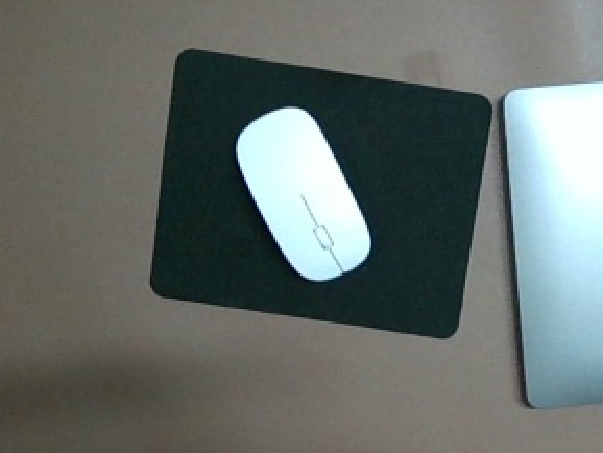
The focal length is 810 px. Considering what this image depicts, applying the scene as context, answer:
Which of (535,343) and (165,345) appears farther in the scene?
(165,345)

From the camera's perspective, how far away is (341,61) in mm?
534

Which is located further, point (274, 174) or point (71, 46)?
point (71, 46)

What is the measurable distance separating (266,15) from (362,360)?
23.0 cm

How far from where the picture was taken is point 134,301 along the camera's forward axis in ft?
1.828

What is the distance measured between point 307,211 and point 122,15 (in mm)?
173

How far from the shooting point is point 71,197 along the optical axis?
56.1 cm

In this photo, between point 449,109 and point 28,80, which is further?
point 28,80

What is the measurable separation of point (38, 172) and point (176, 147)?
0.091 metres

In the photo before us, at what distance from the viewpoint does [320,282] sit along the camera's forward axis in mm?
539

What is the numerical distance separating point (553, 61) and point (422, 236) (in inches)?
5.56

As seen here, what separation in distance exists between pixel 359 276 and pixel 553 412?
0.526ft

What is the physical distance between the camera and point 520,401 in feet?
1.716

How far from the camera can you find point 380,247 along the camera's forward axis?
1.751 feet

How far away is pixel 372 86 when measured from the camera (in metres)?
0.531

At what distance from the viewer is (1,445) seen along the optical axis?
57.3cm

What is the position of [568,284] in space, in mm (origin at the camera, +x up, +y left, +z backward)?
(-37, -174, -511)

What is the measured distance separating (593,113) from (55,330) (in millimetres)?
381

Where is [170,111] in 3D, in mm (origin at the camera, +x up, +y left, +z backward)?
(72, 82, -550)

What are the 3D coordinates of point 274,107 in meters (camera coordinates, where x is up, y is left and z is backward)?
(0.076, 0.016, -0.540)

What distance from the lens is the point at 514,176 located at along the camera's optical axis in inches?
20.24
